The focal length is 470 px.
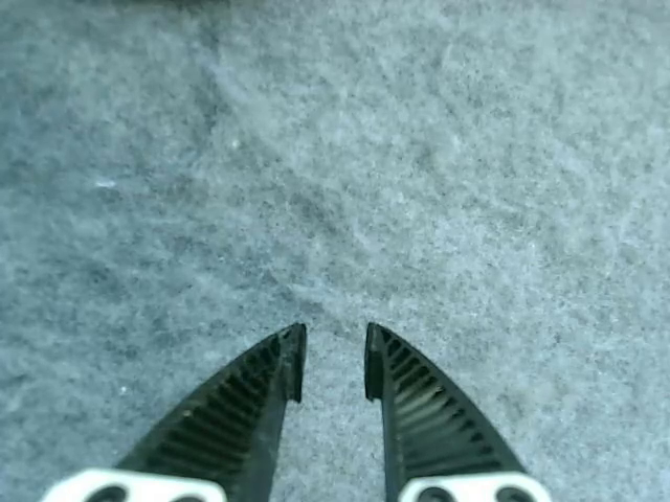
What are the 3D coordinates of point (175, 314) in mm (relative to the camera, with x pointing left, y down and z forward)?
(47, 17, 130)

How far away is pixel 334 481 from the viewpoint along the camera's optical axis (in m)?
0.136

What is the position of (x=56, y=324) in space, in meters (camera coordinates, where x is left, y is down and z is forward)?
(0.075, 0.019, 0.122)

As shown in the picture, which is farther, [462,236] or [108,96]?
[462,236]

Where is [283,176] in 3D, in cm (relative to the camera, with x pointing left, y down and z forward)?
(2.0, -2.3, 14.4)

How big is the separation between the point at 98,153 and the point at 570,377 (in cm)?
16.5

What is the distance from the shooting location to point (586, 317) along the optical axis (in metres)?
0.169

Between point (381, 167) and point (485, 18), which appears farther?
point (485, 18)

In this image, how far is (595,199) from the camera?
179mm

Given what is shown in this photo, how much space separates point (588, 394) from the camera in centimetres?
16.4

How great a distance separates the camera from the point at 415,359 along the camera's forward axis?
0.362 ft

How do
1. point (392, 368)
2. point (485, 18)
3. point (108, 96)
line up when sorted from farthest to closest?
point (485, 18), point (108, 96), point (392, 368)

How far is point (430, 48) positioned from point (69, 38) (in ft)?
0.374

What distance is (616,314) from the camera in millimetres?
173

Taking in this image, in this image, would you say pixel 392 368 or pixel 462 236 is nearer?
pixel 392 368

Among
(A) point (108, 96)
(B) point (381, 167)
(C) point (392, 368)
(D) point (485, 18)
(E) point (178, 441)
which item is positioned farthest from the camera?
(D) point (485, 18)

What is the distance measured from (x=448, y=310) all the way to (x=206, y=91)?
10.1 centimetres

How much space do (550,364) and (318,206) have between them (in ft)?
0.313

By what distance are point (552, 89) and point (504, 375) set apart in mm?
110

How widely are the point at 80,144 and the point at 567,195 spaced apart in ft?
0.530

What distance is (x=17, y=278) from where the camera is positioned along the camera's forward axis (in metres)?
0.121

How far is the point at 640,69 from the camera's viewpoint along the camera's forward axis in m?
0.197

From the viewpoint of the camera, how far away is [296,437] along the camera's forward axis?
0.135m
